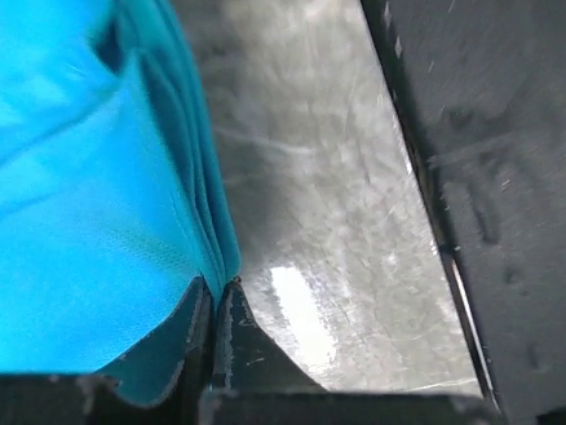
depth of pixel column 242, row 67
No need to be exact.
18 cm.

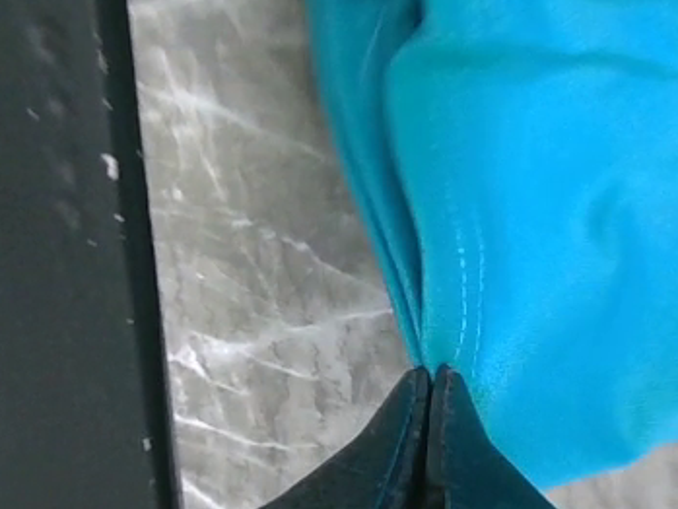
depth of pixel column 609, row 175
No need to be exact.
18 cm.

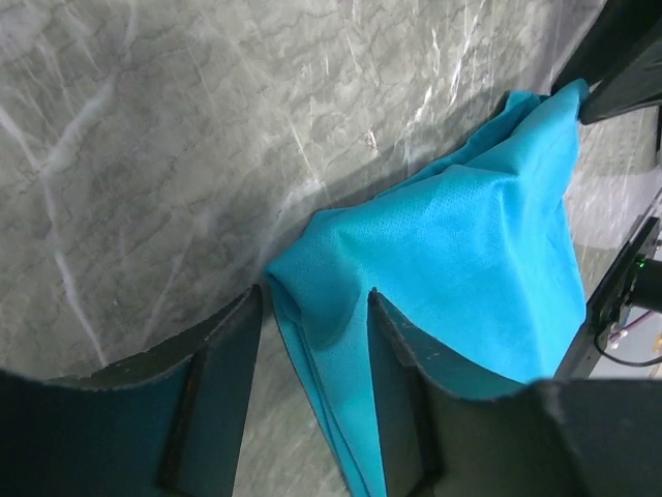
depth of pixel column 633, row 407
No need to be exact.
3 cm.

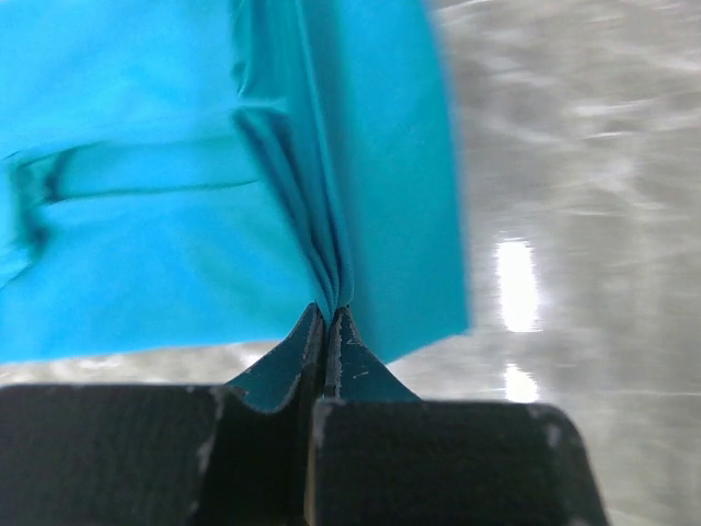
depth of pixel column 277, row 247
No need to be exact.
25 cm.

